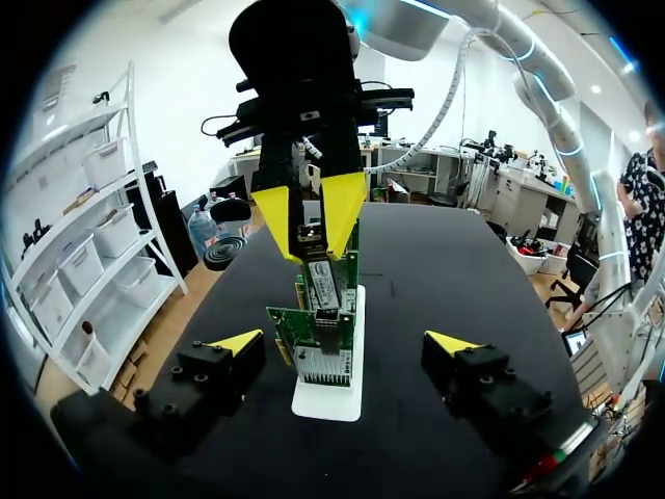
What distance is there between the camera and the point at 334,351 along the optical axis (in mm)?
165

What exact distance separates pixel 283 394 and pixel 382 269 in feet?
0.955

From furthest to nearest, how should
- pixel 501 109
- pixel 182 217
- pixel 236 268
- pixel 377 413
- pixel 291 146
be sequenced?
1. pixel 501 109
2. pixel 182 217
3. pixel 236 268
4. pixel 377 413
5. pixel 291 146

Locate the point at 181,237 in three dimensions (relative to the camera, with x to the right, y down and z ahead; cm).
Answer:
(-135.6, -14.0, 147.4)

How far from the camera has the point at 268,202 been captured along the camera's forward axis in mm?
103

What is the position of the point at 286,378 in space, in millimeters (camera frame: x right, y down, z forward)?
(-72, 160, 242)

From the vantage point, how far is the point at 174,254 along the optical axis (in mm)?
1413

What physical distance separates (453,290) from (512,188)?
1803 mm

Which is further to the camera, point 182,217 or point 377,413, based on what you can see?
point 182,217

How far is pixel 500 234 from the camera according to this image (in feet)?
5.249

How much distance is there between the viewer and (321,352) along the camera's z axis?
168mm

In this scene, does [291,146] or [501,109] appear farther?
[501,109]

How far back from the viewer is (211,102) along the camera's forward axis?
1.758m

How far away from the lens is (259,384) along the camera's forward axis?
0.231 m

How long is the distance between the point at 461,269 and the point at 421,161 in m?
2.588

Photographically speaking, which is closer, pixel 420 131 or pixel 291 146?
pixel 291 146

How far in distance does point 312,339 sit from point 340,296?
0.210 ft

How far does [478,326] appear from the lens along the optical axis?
29.2cm

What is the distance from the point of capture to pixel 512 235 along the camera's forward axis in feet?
5.175

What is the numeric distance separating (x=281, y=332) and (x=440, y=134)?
10.165 feet

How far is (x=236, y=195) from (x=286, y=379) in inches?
96.87

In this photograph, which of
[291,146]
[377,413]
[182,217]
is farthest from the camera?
[182,217]

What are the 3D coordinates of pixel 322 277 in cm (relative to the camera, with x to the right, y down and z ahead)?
(-1.1, 1.2, 11.6)
